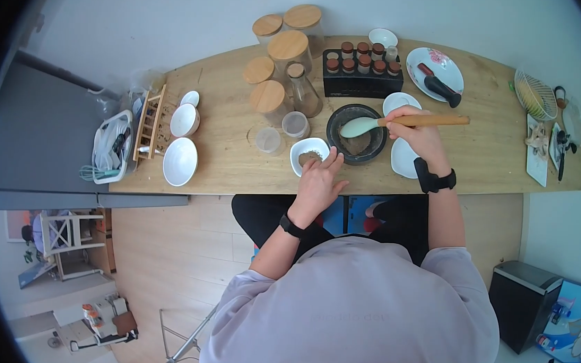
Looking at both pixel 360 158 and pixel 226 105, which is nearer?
pixel 360 158

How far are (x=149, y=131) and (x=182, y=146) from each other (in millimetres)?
269

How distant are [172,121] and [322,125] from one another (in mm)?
481

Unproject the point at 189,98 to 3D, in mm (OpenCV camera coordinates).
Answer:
(-373, -305, 677)

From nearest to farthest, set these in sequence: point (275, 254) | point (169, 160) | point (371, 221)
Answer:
point (275, 254), point (169, 160), point (371, 221)

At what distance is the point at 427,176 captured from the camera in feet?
1.09

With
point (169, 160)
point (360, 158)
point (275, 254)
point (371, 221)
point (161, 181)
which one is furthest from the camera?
point (371, 221)

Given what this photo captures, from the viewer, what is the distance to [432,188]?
1.057 feet

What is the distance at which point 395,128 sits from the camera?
1.057ft

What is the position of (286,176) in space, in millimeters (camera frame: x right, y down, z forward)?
(-11, -14, 576)

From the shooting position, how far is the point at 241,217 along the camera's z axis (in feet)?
2.33

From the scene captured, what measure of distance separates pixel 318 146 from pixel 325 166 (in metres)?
0.14

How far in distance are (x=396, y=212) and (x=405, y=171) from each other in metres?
0.49

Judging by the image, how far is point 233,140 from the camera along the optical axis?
0.62 m

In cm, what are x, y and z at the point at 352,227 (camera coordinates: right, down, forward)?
(32.7, 24.2, 108.0)

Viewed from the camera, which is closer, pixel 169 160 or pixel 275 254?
pixel 275 254

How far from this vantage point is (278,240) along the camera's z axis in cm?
40.7

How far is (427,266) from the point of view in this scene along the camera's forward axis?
320mm

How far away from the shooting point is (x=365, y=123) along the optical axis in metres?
0.42

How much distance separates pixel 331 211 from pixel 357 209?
142 mm

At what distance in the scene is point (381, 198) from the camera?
1.04 m

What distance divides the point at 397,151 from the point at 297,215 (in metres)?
0.31

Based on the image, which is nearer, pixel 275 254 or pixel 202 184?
pixel 275 254
